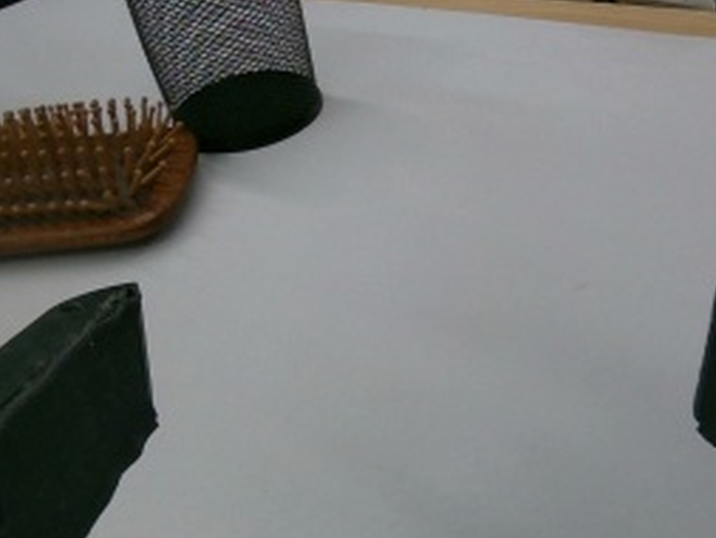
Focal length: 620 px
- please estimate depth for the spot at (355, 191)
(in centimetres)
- 26.8 centimetres.
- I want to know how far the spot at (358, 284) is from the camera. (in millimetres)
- 223 millimetres.
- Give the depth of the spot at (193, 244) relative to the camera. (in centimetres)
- 25.5 centimetres.
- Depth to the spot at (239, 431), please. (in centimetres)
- 18.1 centimetres.
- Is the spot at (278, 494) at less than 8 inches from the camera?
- Yes.
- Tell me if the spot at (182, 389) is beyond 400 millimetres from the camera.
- No.
